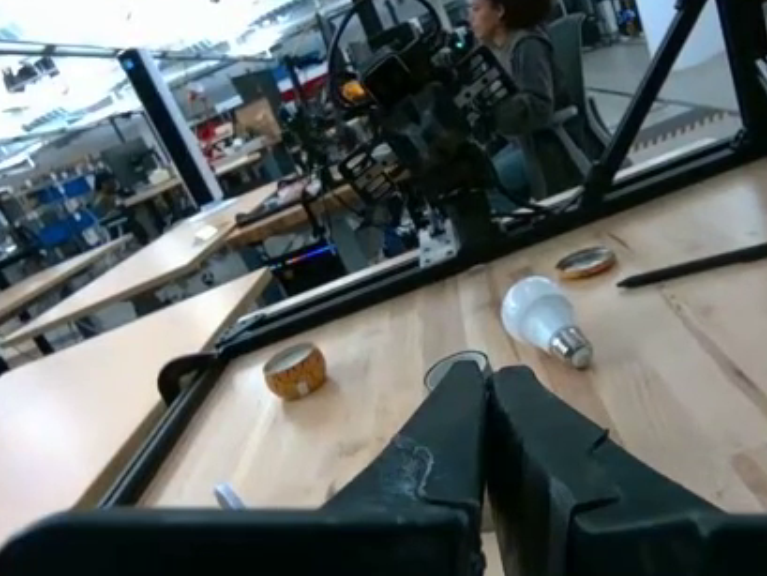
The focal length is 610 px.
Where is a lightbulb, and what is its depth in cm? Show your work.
Position in the image: (537, 308)
Edge pixels: (505, 296), (580, 331)
Apparent span = √((580 - 505)² + (331 - 296)²) = 83 px
Real span ≈ 6.9 cm
Distance from the camera = focal length · real span / apparent span = 610 · 6.9 / 83 = 50.7 cm
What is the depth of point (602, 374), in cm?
43.9
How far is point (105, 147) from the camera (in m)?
4.689
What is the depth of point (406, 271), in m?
0.791
